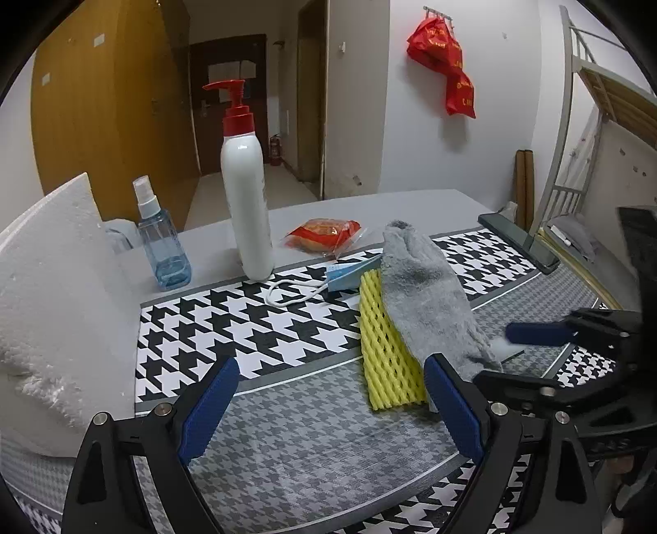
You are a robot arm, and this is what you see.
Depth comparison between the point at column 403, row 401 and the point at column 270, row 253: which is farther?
the point at column 270, row 253
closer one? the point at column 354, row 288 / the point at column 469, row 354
the point at column 469, row 354
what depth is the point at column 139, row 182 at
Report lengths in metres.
0.176 m
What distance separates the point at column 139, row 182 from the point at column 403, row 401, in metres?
0.292 m
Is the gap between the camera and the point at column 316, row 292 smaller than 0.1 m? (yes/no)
no
